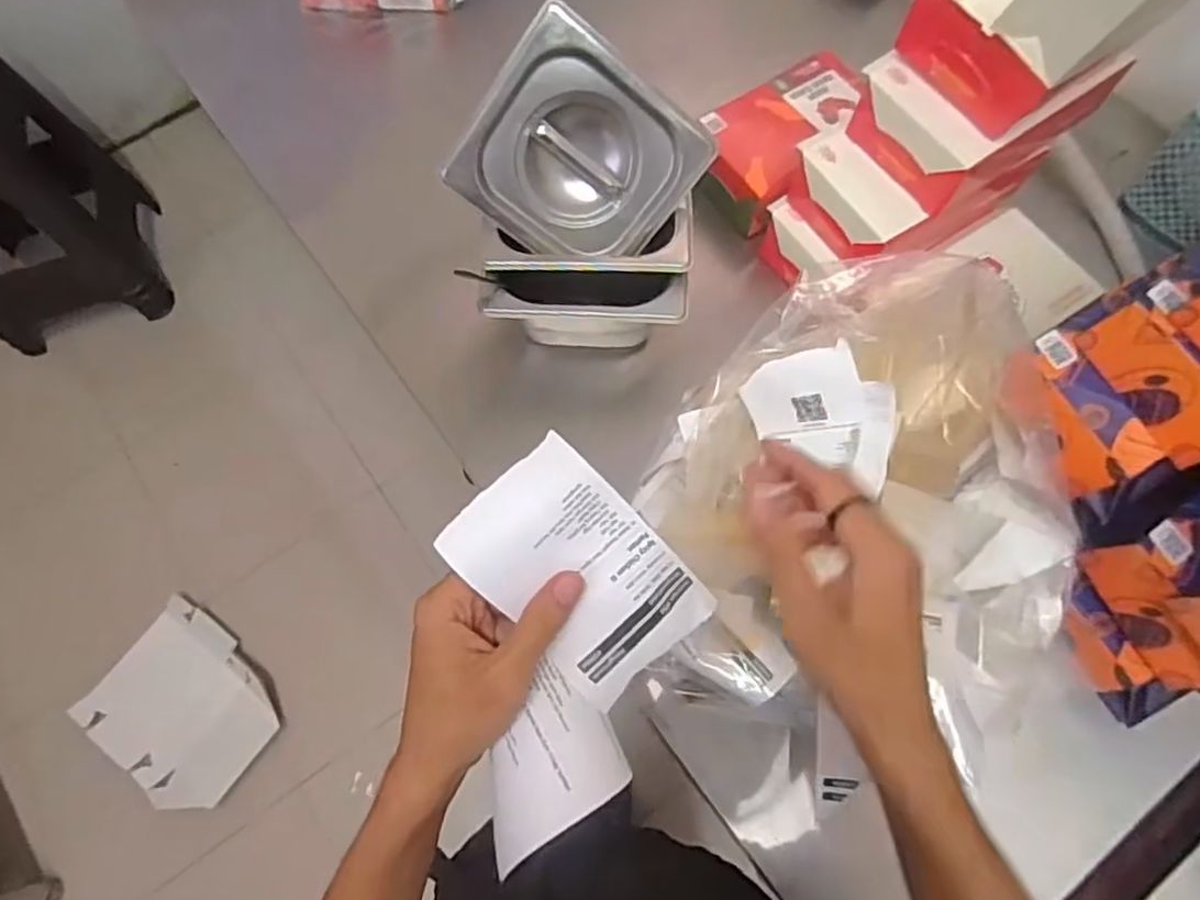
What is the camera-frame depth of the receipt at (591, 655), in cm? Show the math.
Opposite edges: (493, 800), (713, 598)
Real span parallel to the image plane ~ 13.9 cm
Apparent span = sqrt((713 - 493)**2 + (800 - 598)**2) = 299 px
Focal length ~ 720 px
Depth = focal length * real span / apparent span = 720 * 13.9 / 299 = 33.5 cm
